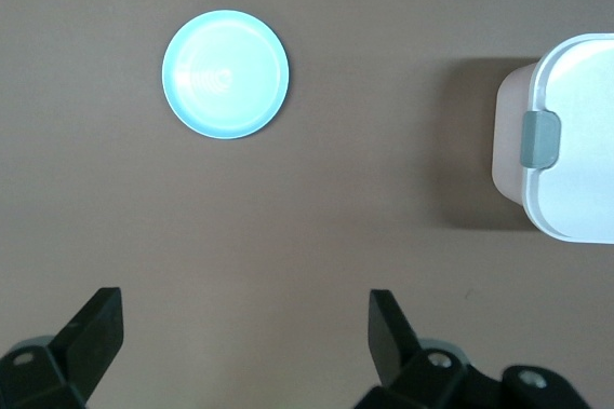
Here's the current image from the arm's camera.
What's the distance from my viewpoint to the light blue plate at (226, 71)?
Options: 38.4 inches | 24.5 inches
24.5 inches
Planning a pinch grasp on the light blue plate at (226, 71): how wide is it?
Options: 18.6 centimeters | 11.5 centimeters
18.6 centimeters
